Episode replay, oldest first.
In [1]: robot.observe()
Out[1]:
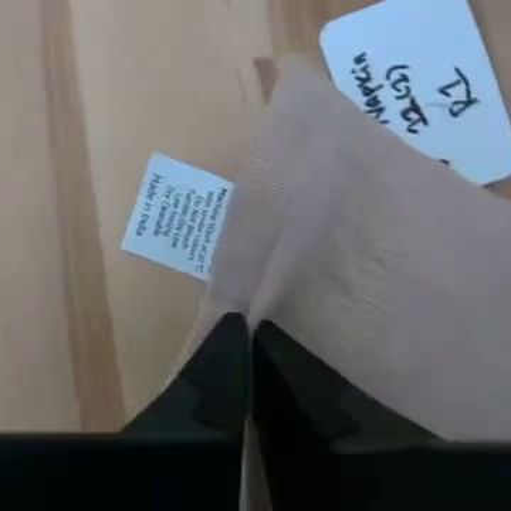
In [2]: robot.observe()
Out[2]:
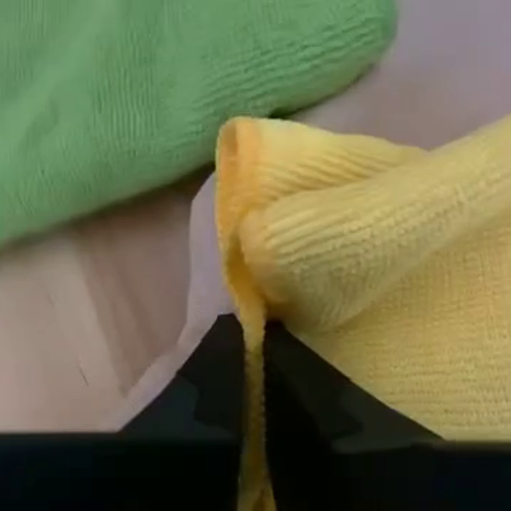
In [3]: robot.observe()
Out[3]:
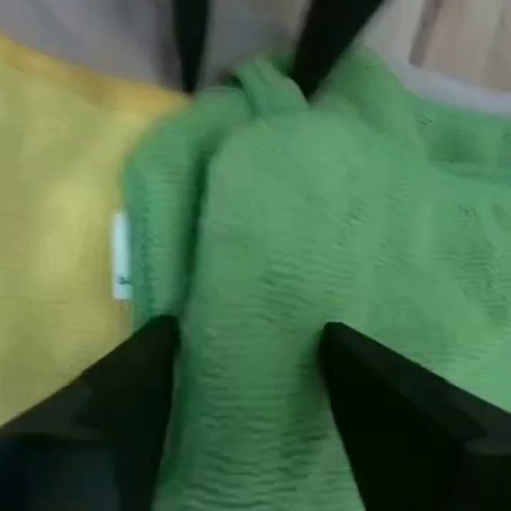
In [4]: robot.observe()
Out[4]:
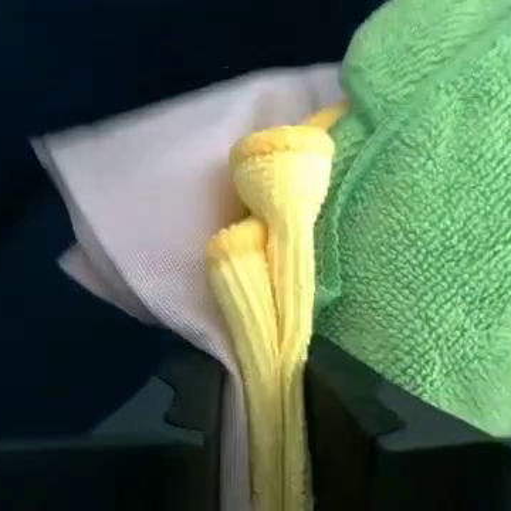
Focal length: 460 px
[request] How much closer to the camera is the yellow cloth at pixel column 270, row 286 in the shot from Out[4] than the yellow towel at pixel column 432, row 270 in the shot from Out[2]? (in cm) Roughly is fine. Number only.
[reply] 3
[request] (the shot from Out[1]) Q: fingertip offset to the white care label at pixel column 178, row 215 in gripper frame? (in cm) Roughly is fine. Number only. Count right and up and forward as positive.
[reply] (-2, 3, 0)
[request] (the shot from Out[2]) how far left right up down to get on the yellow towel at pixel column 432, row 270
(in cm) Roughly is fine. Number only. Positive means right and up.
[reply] (5, 1)
